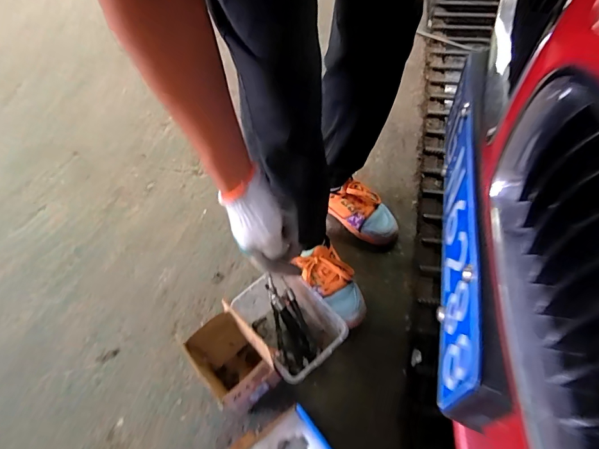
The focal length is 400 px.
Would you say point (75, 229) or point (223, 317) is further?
point (75, 229)

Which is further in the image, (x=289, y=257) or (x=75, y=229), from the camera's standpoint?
(x=75, y=229)

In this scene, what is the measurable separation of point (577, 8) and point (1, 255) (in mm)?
1186

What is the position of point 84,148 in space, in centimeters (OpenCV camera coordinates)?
(-62.7, -22.1, 115.4)

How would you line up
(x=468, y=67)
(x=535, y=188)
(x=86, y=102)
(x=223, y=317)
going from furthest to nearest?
1. (x=86, y=102)
2. (x=223, y=317)
3. (x=468, y=67)
4. (x=535, y=188)

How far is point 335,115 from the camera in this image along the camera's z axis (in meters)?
0.74

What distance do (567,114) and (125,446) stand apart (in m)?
0.88

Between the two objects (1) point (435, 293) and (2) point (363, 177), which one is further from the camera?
(2) point (363, 177)

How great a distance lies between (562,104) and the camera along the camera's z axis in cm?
29.8

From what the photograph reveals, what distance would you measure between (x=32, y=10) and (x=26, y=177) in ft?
2.70

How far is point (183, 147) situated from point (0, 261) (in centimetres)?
53.3

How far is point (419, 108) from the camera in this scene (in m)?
1.16

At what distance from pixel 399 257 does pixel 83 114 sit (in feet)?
3.37

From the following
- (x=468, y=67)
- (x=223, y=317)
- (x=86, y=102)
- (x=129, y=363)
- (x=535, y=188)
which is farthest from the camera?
(x=86, y=102)

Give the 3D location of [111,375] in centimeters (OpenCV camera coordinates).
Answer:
(-40.1, 32.2, 84.3)

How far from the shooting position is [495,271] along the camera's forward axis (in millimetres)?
357

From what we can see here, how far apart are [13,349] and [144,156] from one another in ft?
1.86

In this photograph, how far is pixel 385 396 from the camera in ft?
2.58

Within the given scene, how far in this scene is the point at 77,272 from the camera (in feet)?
3.13

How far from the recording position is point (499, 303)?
0.34 meters

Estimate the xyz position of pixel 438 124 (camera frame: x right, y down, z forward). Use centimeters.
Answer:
(40.5, -29.1, 115.4)

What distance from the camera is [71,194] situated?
1.08 metres

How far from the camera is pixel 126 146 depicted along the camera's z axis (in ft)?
3.77
